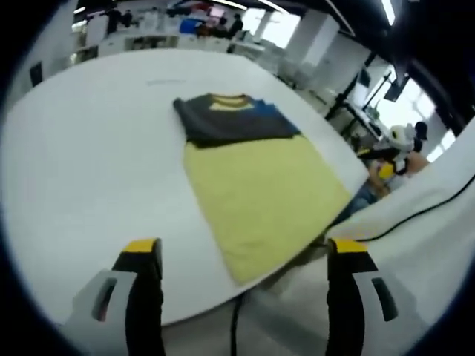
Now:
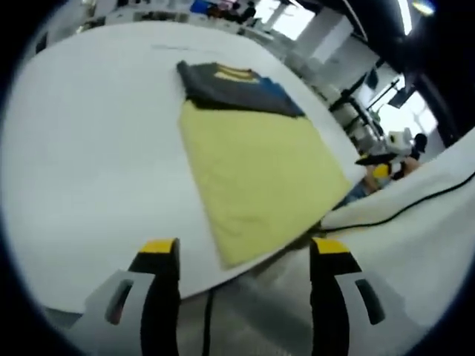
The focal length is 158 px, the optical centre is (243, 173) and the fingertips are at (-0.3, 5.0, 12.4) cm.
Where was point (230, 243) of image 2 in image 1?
[240, 265]
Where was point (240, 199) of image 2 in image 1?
[245, 227]
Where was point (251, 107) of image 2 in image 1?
[248, 137]
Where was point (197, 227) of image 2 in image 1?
[209, 254]
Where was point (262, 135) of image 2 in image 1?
[261, 164]
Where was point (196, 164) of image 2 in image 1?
[204, 202]
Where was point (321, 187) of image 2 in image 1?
[320, 203]
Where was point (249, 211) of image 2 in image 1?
[254, 237]
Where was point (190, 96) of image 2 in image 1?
[190, 138]
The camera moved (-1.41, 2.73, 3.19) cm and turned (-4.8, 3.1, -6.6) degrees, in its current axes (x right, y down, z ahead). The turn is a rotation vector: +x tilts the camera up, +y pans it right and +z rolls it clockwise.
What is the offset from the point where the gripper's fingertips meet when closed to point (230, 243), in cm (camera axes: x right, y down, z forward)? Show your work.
Match in image 1: (240, 265)
Lens distortion: too large to triangulate
Estimated depth ≈ 16.0 cm
Right of the camera ≈ -1.4 cm
Down from the camera ≈ 7.5 cm
Offset = (right, down, depth) − fingertips = (-1.4, 7.5, 16.0) − (-0.3, 5.0, 12.4) = (-1.1, 2.5, 3.6) cm
Between the fingers? no
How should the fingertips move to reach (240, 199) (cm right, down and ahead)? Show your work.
Match in image 1: (245, 227)
Lens distortion: too large to triangulate
Estimated depth ≈ 19.3 cm
Right of the camera = (x − centre x) × depth ÷ focal length = (240 − 243) × 19.3 ÷ 158 = -0.4 cm
Down from the camera = (y − centre y) × depth ÷ focal length = (199 − 173) × 19.3 ÷ 158 = 3.2 cm
Offset = (right, down, depth) − fingertips = (-0.4, 3.2, 19.3) − (-0.3, 5.0, 12.4) = (-0.1, -1.8, 6.9) cm
Between the fingers? no
